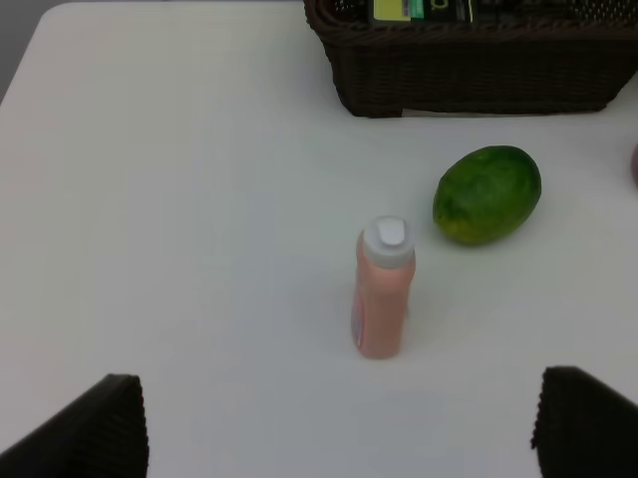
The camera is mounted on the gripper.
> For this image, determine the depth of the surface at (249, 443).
about 36.3 cm
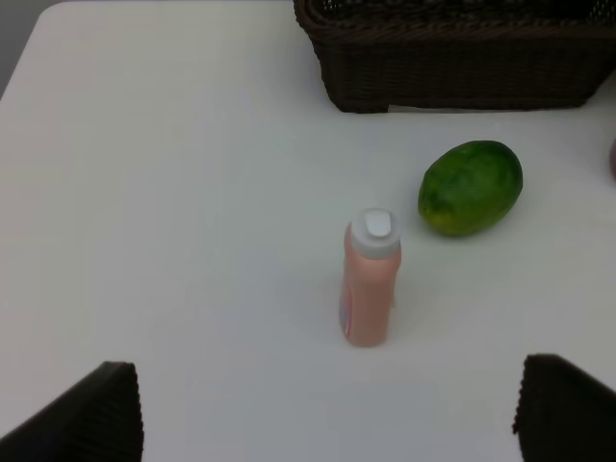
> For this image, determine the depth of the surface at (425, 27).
about 44.7 cm
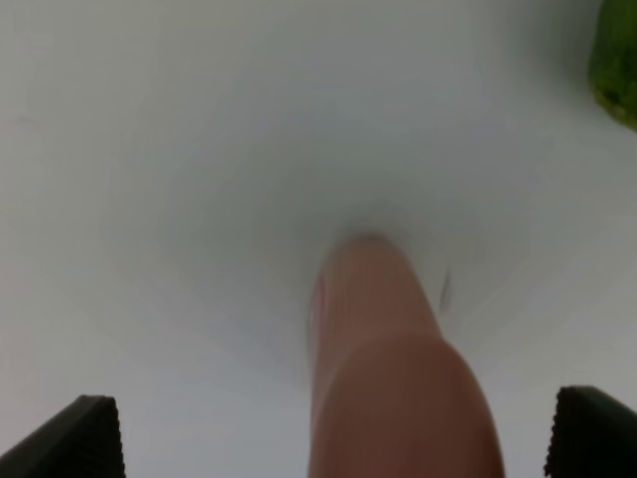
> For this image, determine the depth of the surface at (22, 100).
about 17.8 cm
